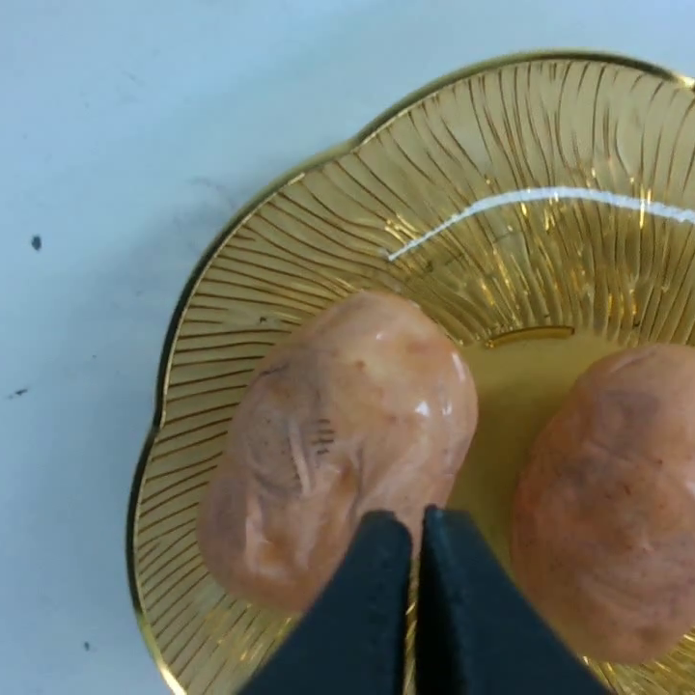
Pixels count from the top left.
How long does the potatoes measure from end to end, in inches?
3.3 inches
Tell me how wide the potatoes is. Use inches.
2.2 inches
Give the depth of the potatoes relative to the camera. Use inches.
7.9 inches
